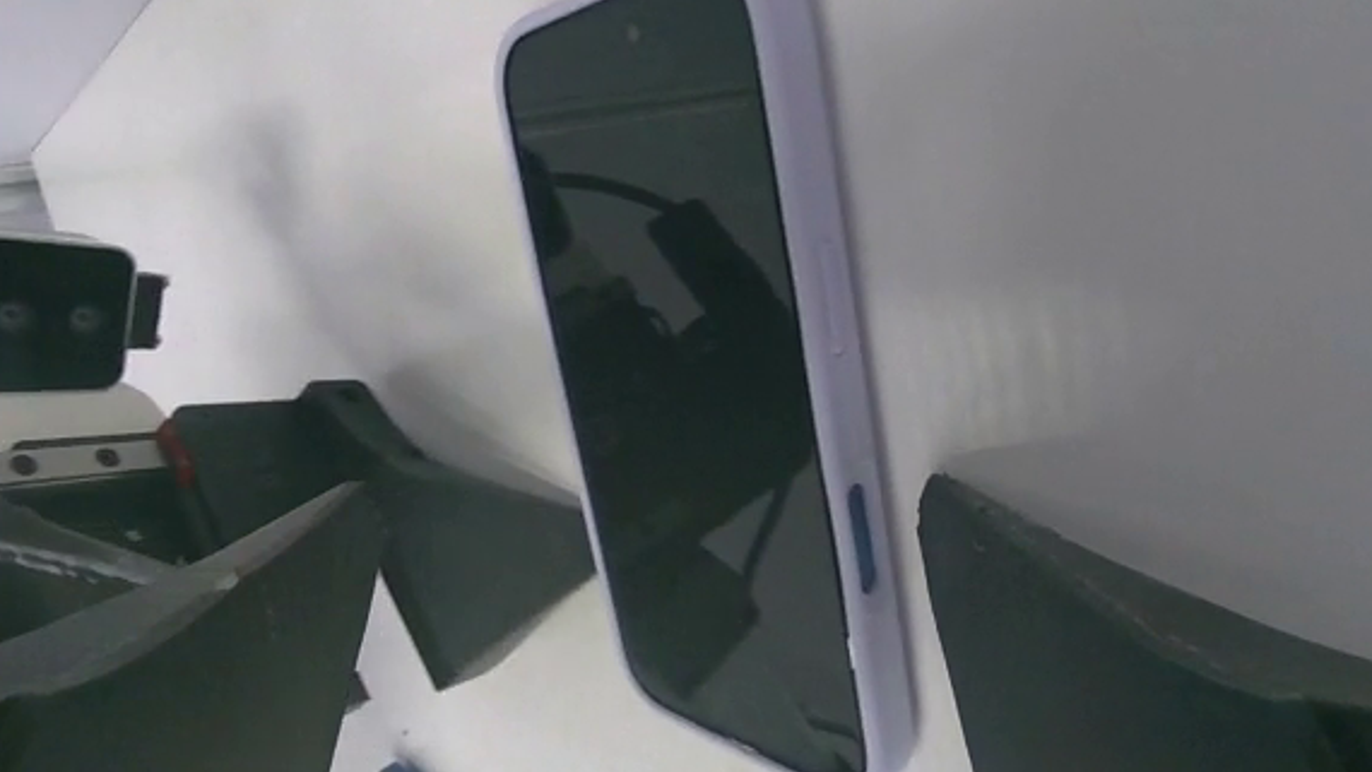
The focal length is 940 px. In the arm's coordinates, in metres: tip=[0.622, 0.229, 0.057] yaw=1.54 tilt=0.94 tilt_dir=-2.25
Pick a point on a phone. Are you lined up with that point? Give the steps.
Phone: pixel (665, 97)
Spot straight below the gripper: (764, 447)
Gap right in the image: about -0.023 m
Gap up in the image: about 0.058 m
Image right, in the arm's axes = (cos(yaw), sin(yaw)) = (cos(1.54), sin(1.54)) = (0.031, 1.000)
Image up, in the arm's axes = (-sin(yaw), cos(yaw)) = (-1.000, 0.031)
Move = gap right * image right + gap up * image up = -0.023 * (0.031, 1.000) + 0.058 * (-1.000, 0.031) = (-0.059, -0.021) m
Goal = tip + move = (0.622, 0.229) + (-0.059, -0.021) = (0.563, 0.208) m
Length of the move = sqrt((-0.059)^2 + (-0.021)^2) = 0.063 m
Lined up (within 0.02 m)? 0.063 >= 0.02, so no
